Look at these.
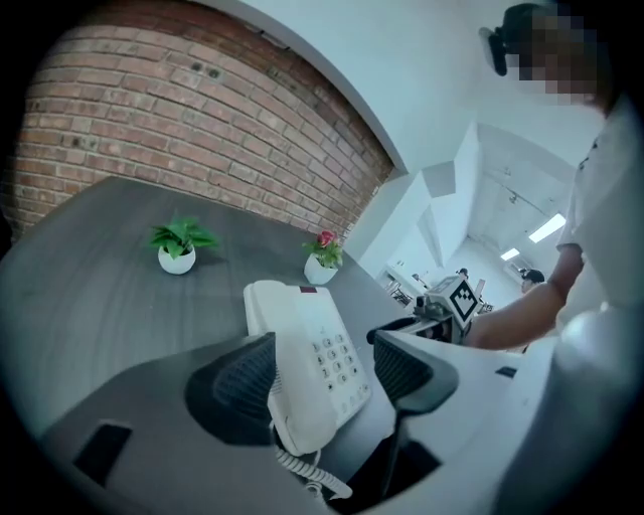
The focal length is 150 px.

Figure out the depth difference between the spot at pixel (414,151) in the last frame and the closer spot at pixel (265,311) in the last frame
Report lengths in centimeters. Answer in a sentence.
It's 55.0 cm deeper.
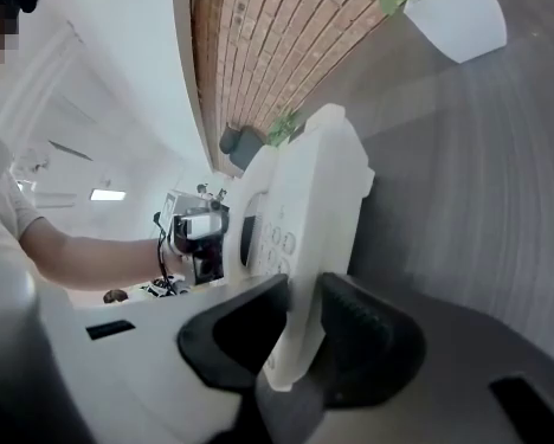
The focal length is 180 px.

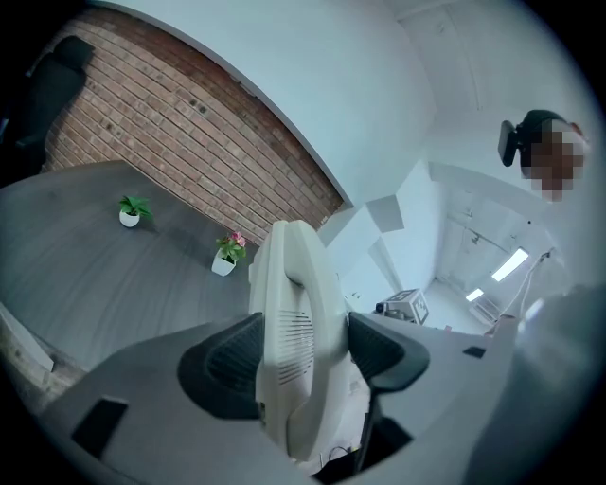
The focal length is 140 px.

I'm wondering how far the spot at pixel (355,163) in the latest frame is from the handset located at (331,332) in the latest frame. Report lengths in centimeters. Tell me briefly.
Roughly 97.8 cm.
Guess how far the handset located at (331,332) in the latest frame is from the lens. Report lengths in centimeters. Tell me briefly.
7.6 cm or so.
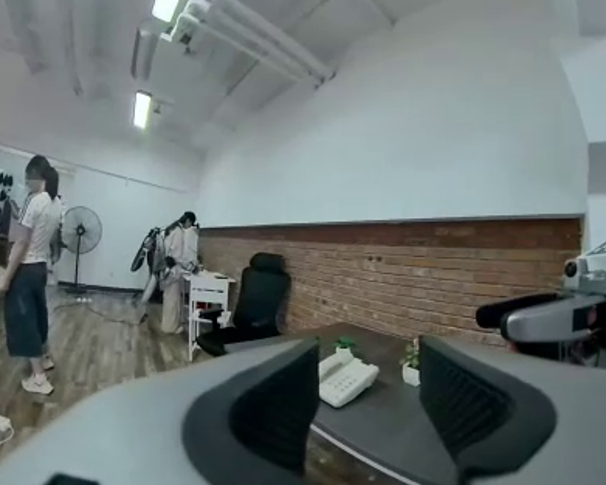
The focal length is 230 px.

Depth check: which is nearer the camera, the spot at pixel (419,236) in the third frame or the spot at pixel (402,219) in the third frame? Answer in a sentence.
The spot at pixel (402,219) in the third frame is nearer.
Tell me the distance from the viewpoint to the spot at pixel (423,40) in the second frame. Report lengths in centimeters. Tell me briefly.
Around 10.8 cm.
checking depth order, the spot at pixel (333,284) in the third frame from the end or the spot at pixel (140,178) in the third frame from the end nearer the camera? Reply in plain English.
The spot at pixel (333,284) in the third frame from the end, I think.
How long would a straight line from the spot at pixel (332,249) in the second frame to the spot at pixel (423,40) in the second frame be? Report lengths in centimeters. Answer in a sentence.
They're about 28.7 cm apart.
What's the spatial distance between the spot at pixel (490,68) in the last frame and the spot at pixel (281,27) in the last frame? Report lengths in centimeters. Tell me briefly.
roughly 182.9 cm
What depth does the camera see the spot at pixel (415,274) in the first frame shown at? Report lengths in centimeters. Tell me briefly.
287.3 cm or so.
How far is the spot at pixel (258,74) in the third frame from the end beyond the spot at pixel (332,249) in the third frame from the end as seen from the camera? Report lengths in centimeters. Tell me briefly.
Close to 60.7 cm.
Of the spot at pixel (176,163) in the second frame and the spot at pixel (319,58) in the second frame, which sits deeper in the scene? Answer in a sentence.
I'd go with the spot at pixel (176,163) in the second frame.
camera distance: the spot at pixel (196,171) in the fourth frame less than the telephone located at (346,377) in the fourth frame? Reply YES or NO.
NO
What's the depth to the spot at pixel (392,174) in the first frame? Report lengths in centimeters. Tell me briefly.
About 90.2 cm.
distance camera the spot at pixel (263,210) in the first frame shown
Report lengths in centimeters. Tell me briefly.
Depth: 66.5 cm.
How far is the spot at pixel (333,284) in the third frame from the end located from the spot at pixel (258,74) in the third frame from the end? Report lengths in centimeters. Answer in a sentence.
It's about 100.4 cm.
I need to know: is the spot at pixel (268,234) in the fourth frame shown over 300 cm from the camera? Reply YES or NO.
NO
